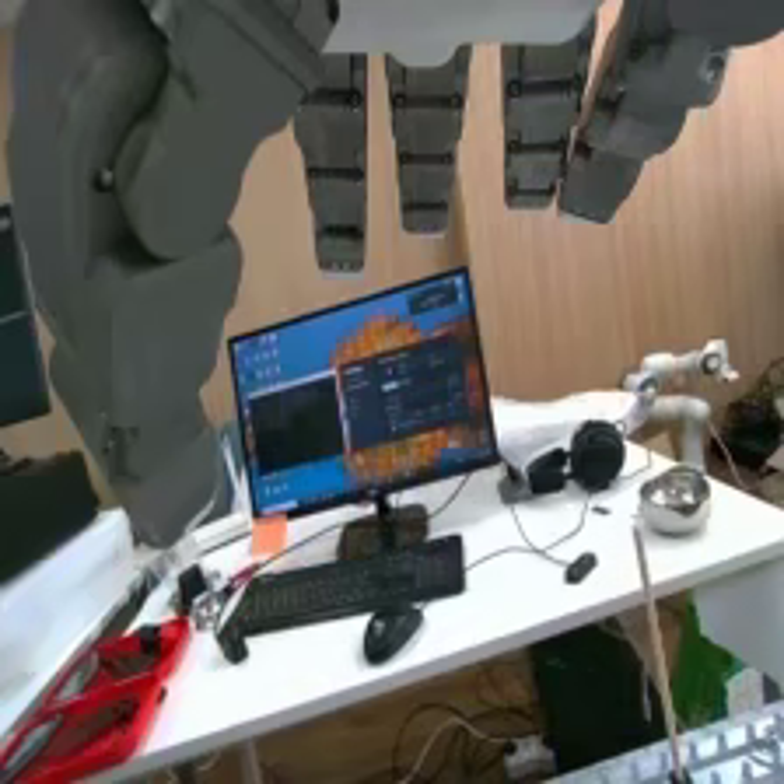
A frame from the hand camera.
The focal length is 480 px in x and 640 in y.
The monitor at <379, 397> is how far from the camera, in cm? 103.1 cm
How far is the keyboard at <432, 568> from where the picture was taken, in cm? 85.6 cm
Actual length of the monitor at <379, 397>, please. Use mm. 540 mm
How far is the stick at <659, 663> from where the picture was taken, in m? 0.308 m
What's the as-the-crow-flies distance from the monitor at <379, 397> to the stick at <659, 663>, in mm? 762 mm
